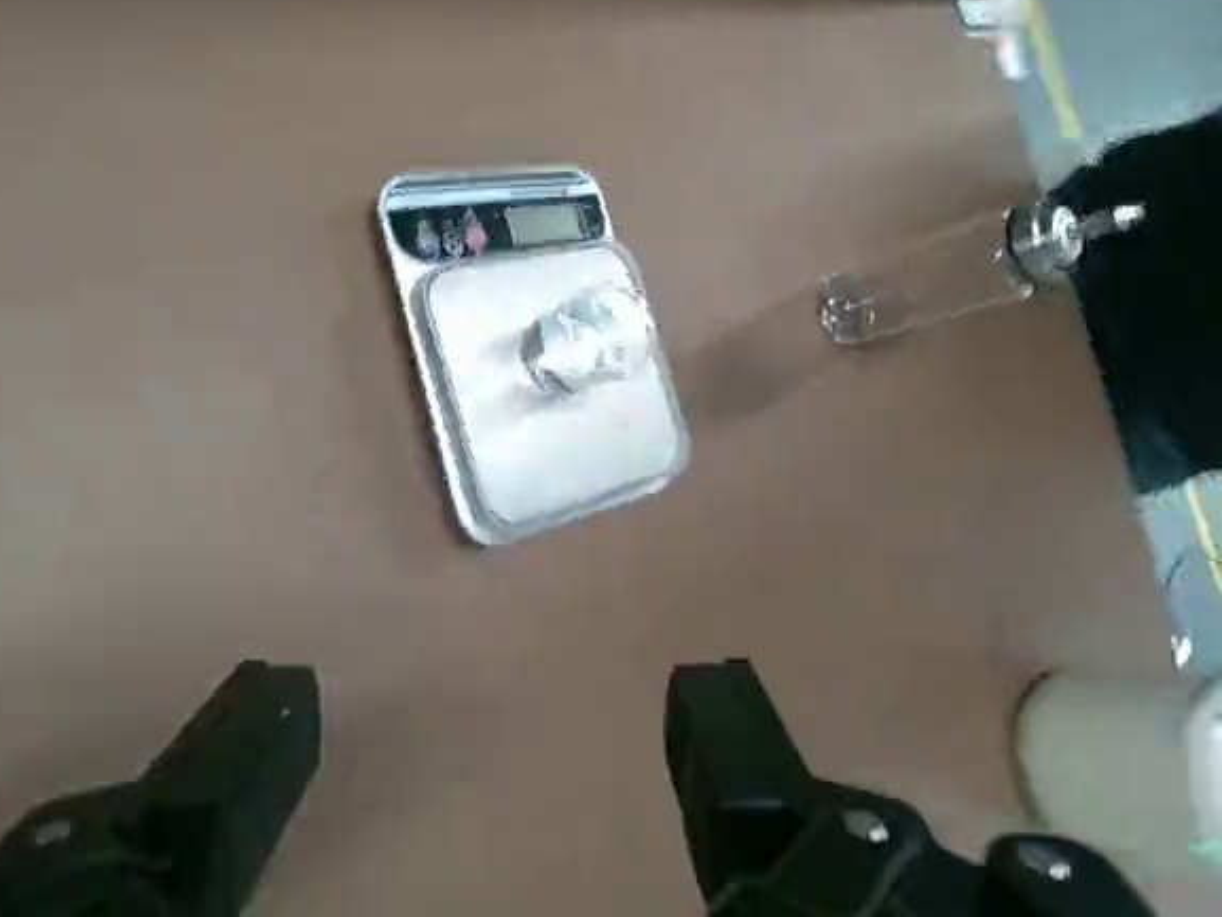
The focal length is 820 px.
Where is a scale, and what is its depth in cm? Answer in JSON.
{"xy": [494, 248], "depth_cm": 46.3}
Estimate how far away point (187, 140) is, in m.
0.403
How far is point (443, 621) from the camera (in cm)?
43.1
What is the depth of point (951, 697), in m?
0.636
